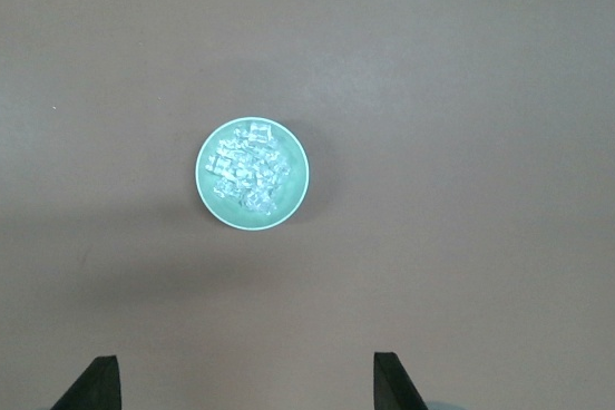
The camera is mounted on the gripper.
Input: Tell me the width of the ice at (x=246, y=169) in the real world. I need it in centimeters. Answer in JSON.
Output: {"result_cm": 9.3}
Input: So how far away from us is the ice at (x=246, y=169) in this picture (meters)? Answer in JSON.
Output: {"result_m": 0.543}
